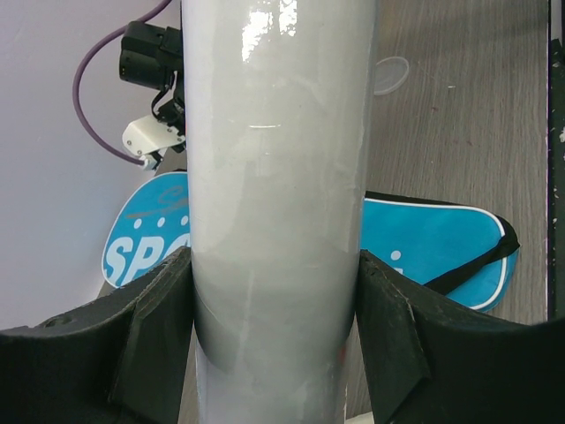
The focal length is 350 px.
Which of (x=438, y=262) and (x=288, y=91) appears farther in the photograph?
(x=438, y=262)

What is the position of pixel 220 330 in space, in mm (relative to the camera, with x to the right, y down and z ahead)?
(-21, 38, 113)

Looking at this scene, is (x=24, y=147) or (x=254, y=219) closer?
(x=254, y=219)

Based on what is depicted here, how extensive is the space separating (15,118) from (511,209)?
0.755 metres

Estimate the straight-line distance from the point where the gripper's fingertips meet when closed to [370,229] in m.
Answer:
0.251

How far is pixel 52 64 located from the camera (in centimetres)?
64.3

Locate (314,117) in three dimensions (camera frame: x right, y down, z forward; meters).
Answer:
(0.008, -0.026, 0.094)

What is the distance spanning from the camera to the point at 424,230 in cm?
34.3

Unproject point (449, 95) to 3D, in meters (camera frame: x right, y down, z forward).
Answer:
(0.206, -0.146, 0.426)

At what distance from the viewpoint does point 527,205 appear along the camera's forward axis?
320 mm

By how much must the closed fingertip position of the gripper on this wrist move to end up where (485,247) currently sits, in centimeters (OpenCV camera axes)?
(18.0, 1.1, 15.2)

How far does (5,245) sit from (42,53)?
0.353 meters

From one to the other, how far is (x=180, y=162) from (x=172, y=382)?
2.163ft

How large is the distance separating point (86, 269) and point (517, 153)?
739 millimetres

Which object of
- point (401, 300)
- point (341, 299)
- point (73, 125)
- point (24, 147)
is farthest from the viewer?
point (73, 125)

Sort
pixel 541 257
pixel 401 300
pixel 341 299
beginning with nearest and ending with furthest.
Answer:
pixel 401 300 < pixel 341 299 < pixel 541 257

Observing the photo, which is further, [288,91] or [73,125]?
[73,125]

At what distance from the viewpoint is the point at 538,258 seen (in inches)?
11.67

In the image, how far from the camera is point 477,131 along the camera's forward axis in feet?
1.258

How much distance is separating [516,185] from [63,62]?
0.770 meters

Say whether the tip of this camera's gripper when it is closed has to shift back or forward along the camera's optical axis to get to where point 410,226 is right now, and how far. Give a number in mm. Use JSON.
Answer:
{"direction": "forward", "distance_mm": 204}

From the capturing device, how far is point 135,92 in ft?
2.523

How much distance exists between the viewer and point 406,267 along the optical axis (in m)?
0.334

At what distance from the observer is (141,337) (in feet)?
0.274

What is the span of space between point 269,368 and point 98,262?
70.5 cm

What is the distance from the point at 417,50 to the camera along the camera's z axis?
1.611 feet

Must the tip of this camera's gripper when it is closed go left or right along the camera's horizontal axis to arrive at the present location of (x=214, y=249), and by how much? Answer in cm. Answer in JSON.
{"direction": "left", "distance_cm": 1.8}
